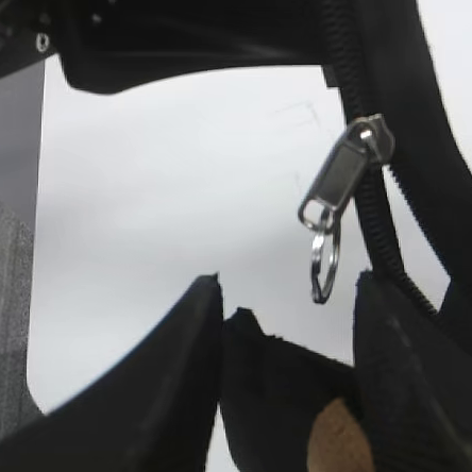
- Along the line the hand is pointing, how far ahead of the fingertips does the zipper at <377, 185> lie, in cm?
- ~0.8 cm
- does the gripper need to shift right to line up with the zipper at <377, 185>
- yep
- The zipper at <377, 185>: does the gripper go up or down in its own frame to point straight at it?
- up
